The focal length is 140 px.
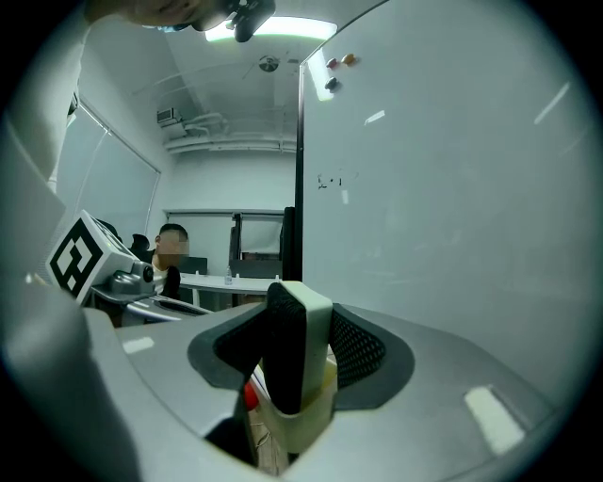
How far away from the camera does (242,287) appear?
1.358 metres

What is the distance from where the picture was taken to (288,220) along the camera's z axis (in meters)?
0.243

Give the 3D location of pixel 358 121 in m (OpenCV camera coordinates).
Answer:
(0.075, -0.152, 0.152)

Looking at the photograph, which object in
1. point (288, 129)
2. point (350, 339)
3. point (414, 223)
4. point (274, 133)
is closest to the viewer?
point (350, 339)

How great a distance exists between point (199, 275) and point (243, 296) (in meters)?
0.813

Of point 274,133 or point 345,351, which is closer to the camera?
point 345,351

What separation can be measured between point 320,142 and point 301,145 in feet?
0.187

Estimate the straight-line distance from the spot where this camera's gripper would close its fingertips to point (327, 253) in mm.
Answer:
89

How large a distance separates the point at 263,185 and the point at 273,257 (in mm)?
1191

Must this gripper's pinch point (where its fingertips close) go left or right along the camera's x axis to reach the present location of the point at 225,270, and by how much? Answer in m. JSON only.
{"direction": "left", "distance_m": 1.177}

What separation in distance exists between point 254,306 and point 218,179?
2.622 meters

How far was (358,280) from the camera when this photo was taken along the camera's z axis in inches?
5.52

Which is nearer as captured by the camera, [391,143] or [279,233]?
[391,143]

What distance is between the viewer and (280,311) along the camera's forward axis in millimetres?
91

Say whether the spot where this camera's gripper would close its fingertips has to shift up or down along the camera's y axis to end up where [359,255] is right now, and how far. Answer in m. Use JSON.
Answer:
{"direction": "up", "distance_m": 0.033}

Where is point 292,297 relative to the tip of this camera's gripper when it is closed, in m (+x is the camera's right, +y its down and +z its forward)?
(0.000, -0.009, -0.011)

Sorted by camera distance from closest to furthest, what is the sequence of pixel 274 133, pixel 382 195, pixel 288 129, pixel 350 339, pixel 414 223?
pixel 350 339, pixel 414 223, pixel 382 195, pixel 274 133, pixel 288 129

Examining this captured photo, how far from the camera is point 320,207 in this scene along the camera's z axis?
198 mm

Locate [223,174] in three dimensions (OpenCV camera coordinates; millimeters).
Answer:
(-1309, -1040, 2111)

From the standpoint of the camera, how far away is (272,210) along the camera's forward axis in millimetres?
2181

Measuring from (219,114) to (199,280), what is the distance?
2.465 meters

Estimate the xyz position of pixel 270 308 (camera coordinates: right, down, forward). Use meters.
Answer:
(-0.023, 0.053, 0.097)

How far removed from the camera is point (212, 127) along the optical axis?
178.5 cm

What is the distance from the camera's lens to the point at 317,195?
20.4 cm

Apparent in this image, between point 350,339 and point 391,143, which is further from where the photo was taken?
point 391,143

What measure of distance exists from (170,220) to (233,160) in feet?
5.023

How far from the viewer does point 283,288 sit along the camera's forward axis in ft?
0.348
